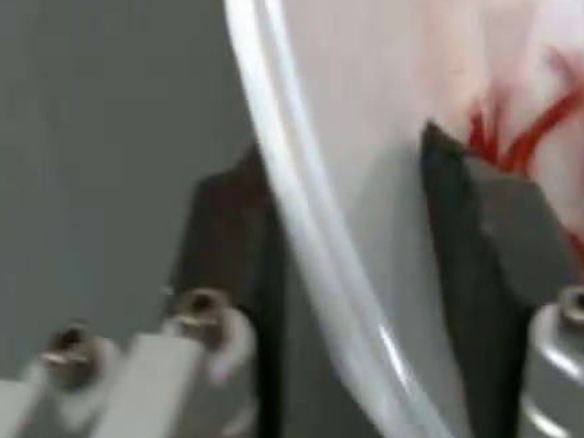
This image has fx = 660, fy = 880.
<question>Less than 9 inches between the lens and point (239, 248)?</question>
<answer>yes</answer>
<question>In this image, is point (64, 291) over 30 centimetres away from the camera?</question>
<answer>no</answer>
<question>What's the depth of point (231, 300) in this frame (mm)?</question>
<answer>Point (231, 300) is at a depth of 90 millimetres.</answer>
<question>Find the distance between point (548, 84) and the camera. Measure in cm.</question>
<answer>In this image, the depth of point (548, 84) is roughly 15.6 centimetres.</answer>
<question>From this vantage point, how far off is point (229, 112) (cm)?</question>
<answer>The camera is separated from point (229, 112) by 17.9 centimetres.</answer>
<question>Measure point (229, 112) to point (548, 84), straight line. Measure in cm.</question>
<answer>Measured point to point, point (229, 112) and point (548, 84) are 8.3 centimetres apart.</answer>
